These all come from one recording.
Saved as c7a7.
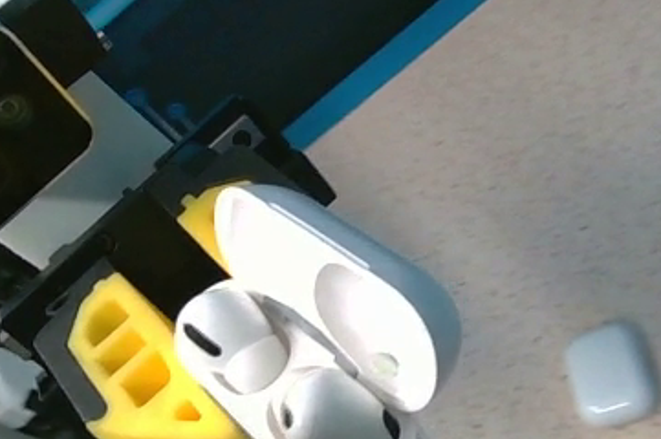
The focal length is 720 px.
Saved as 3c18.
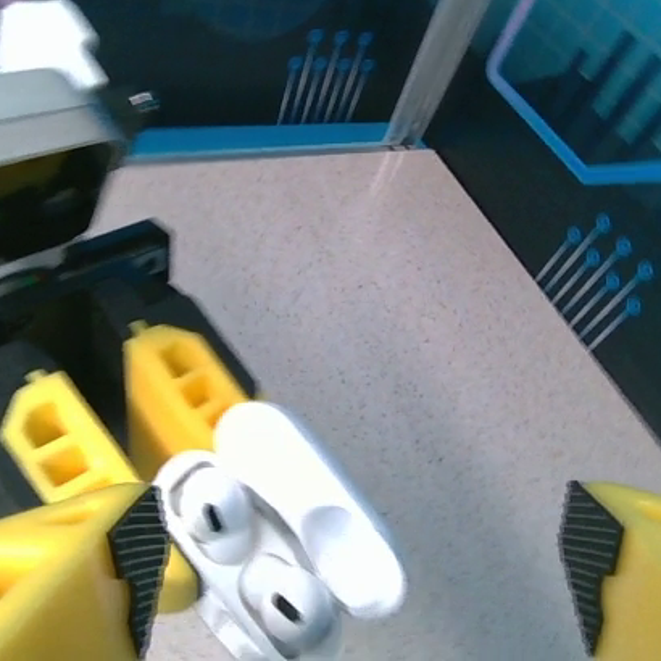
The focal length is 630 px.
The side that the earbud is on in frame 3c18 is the left.
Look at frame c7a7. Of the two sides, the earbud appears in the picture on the left.
